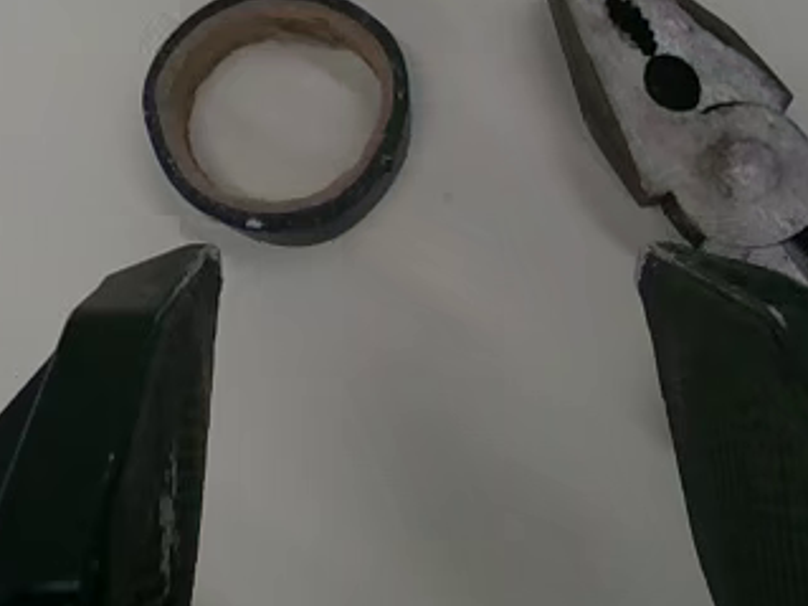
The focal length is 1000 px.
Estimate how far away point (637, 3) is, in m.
0.15
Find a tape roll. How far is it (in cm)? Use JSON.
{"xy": [267, 11], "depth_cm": 16.4}
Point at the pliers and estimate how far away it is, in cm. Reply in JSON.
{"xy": [682, 105], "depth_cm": 14.7}
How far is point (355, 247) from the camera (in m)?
0.16
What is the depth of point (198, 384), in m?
0.09
